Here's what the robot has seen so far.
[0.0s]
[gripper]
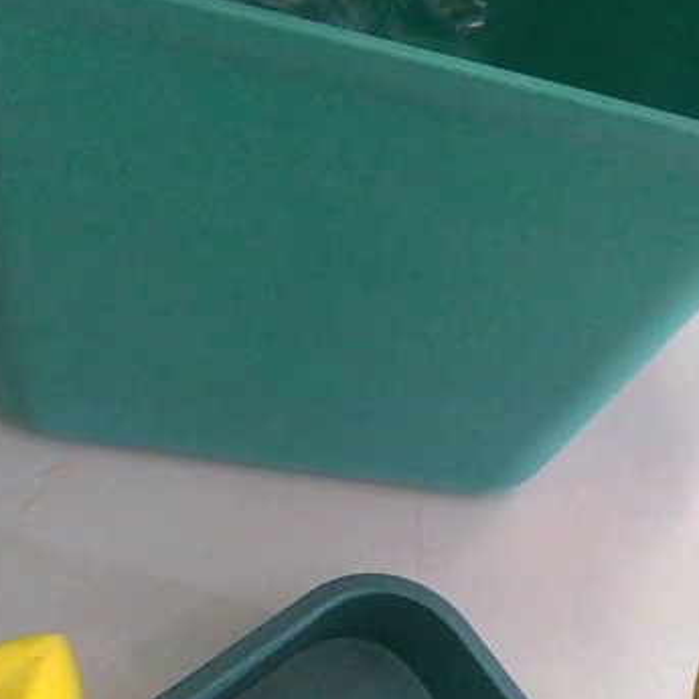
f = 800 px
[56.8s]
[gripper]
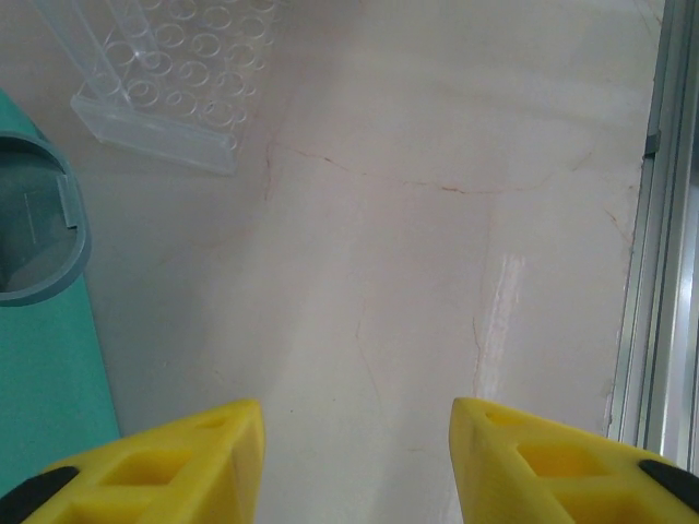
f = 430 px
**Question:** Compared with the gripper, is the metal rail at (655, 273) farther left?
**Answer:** nope

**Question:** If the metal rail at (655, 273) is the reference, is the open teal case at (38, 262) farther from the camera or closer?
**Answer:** closer

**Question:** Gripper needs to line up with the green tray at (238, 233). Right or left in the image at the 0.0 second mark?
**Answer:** left

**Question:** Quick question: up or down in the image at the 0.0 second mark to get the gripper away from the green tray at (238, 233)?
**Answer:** down

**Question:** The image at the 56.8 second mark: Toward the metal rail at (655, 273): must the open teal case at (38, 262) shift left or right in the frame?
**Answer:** right

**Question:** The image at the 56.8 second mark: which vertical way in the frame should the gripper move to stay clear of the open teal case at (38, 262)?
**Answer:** down

